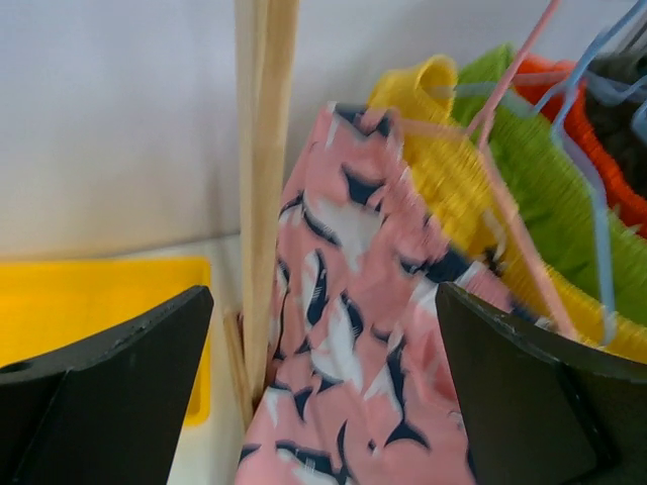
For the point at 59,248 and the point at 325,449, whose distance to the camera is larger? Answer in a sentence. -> Of the point at 59,248 and the point at 325,449, the camera is farther from the point at 59,248.
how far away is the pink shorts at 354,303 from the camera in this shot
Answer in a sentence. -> Seen from the camera, the pink shorts at 354,303 lies at a depth of 14.5 inches.
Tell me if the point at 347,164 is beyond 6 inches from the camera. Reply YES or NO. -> YES.
